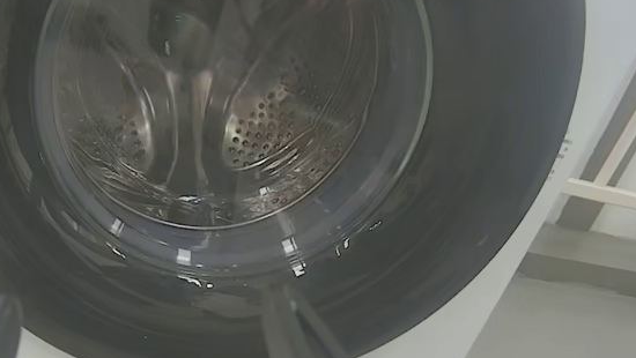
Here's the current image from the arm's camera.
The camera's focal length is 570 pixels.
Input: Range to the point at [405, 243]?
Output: The depth is 49 centimetres.
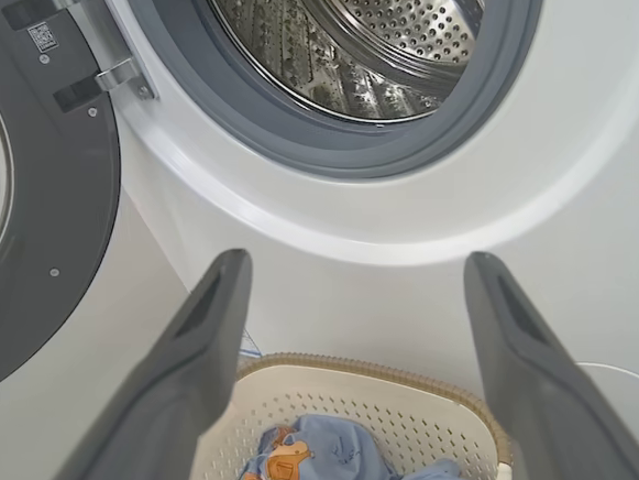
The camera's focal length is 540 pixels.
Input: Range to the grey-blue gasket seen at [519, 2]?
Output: The depth is 28 centimetres.
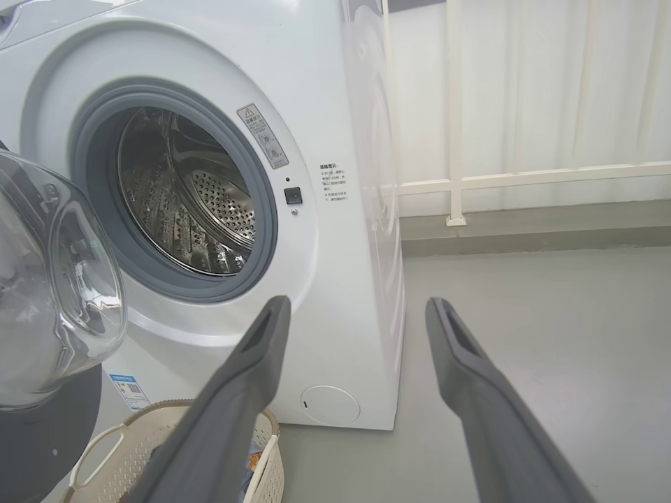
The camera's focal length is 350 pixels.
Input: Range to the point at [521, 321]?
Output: The depth is 83 centimetres.
